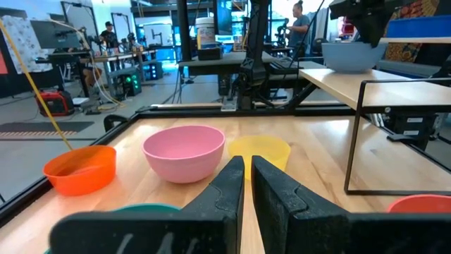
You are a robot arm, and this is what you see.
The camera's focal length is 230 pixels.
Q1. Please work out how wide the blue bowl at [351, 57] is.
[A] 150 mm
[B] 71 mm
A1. [B]

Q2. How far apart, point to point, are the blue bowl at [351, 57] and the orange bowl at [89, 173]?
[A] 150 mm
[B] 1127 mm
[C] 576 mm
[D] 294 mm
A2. [C]

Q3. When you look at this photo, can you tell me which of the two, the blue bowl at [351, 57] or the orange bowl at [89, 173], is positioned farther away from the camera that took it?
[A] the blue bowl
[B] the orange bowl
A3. [A]

